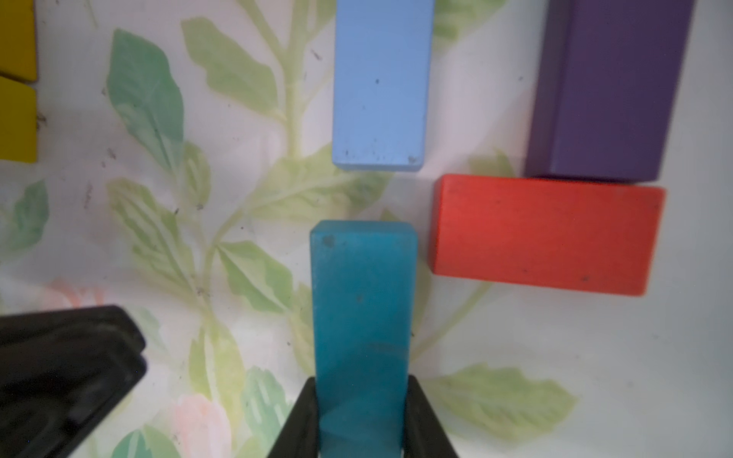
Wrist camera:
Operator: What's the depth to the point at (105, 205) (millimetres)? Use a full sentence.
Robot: The point at (105, 205) sits 110 millimetres from the camera.
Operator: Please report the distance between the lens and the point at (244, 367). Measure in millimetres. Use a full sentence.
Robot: The point at (244, 367) is at a depth of 112 millimetres.
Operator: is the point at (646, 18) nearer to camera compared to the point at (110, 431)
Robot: Yes.
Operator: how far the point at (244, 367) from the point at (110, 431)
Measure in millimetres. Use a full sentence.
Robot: A straight line from the point at (244, 367) to the point at (110, 431) would be 82 millimetres long.
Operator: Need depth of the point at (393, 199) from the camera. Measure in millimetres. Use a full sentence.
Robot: In camera coordinates, the point at (393, 199) has a depth of 93 millimetres.
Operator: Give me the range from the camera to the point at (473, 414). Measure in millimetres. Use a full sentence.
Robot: By my estimate, the point at (473, 414) is 100 millimetres from the camera.
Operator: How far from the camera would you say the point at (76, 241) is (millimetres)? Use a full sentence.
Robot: From where the picture was taken, the point at (76, 241) is about 115 millimetres away.
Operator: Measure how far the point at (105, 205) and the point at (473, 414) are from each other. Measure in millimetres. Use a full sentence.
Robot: The segment joining the point at (105, 205) and the point at (473, 414) has a length of 172 millimetres.
